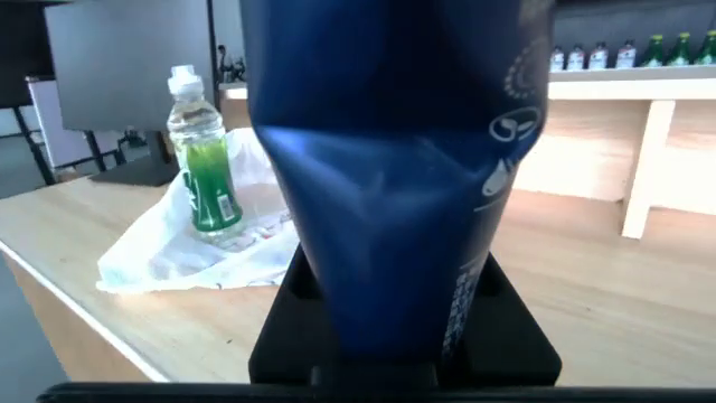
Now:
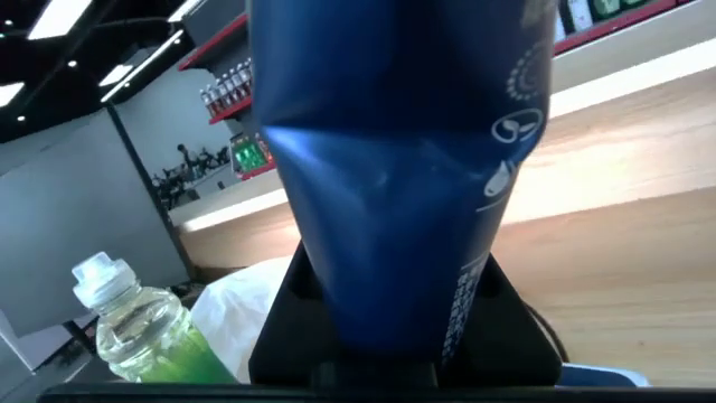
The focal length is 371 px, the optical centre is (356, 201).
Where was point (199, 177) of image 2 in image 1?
[231, 82]
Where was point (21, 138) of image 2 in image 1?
out of view
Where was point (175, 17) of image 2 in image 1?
out of view
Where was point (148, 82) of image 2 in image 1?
out of view
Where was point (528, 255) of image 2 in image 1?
hidden
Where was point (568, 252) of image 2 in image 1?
hidden
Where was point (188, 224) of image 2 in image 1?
[229, 92]
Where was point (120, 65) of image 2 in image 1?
out of view
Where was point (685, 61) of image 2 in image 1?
[573, 90]
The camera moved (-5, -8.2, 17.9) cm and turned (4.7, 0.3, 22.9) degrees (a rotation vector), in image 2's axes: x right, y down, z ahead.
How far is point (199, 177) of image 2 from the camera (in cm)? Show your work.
Match in image 1: (231, 82)
Lens distortion: small
With the camera's turn undone = (231, 82) rotated by (-4.7, -0.3, -22.9) degrees = (201, 171)
Shift in y = 171 - 177 = -6 px, too small to triangulate
Depth by eye ≈ 408.3 cm
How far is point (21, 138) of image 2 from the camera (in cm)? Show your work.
Match in image 1: out of view, so can't triangulate
Depth by eye ≈ 378.3 cm
